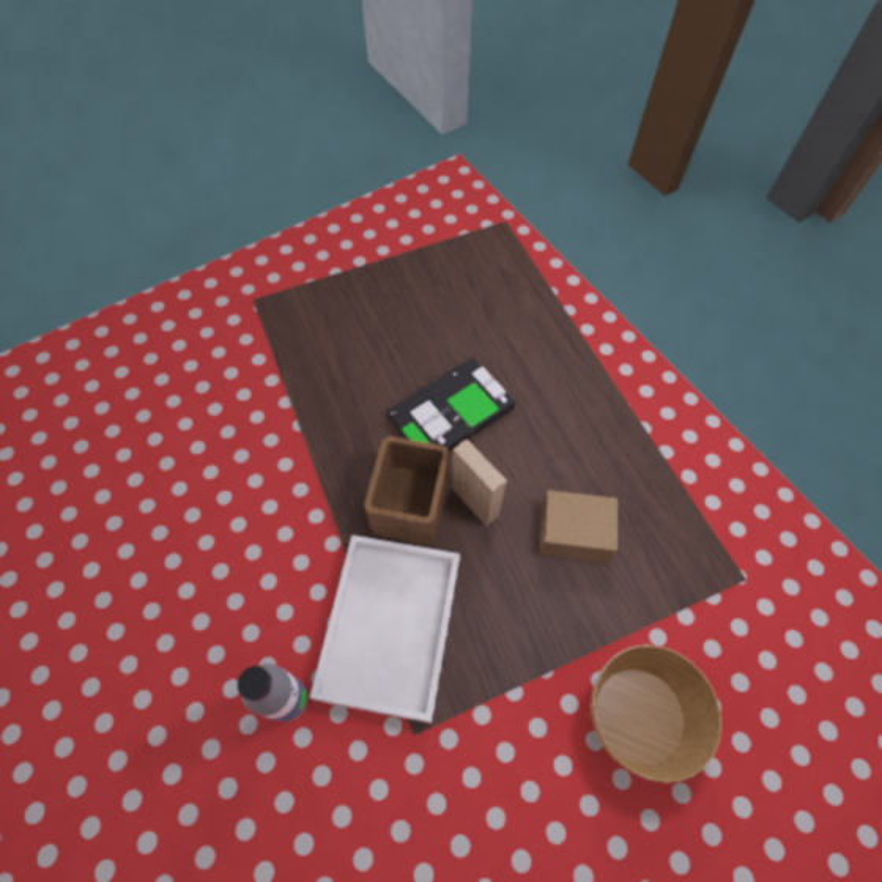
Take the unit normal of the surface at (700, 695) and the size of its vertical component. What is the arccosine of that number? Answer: 79 degrees
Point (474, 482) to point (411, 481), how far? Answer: 12 cm
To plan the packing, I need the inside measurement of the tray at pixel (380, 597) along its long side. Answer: 18 cm
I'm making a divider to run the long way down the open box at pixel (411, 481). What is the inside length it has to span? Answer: 9 cm
